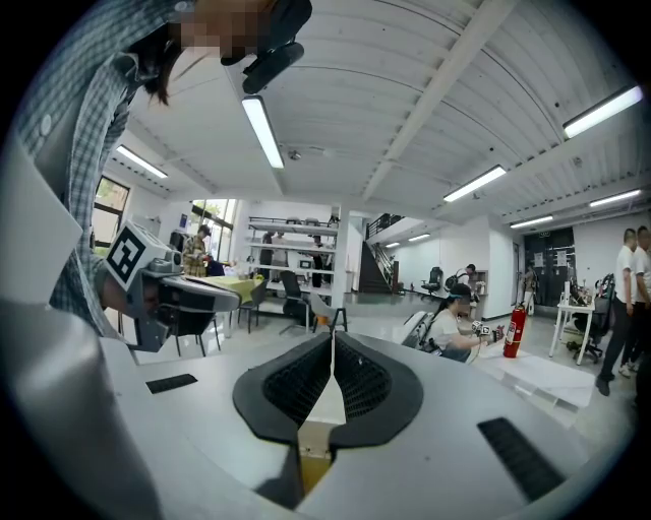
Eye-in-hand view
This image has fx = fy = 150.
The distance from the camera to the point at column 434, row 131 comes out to 1.41 m.
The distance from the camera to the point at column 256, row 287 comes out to 2.07 m.
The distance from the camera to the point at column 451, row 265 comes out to 4.15 m.
